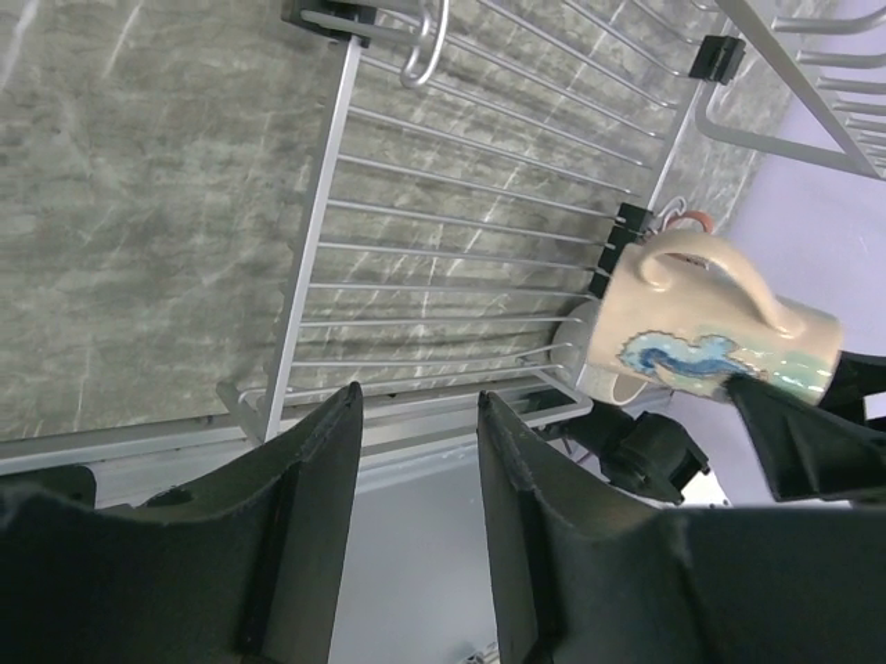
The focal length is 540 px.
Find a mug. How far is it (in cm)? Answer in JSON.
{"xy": [679, 325], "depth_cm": 34.1}
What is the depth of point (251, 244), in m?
0.31
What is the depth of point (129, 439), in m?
0.32
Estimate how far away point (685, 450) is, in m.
0.57
